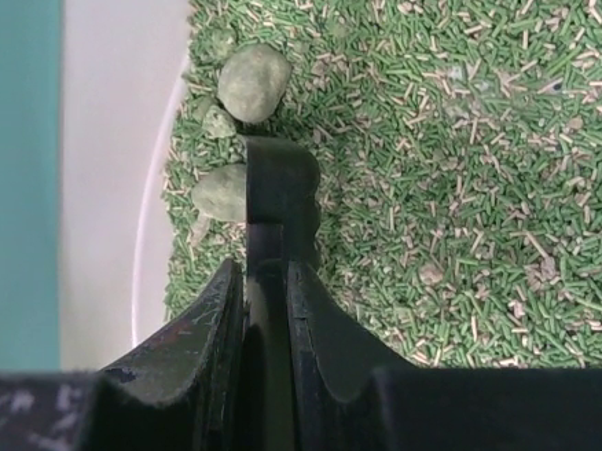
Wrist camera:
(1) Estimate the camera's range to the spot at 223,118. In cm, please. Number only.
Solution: 24
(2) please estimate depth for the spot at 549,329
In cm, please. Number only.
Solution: 18
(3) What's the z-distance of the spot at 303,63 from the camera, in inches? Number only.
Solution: 9
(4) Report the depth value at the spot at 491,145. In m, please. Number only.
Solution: 0.20
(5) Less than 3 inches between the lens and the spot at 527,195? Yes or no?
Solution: No
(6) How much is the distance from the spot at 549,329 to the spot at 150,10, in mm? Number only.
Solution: 198
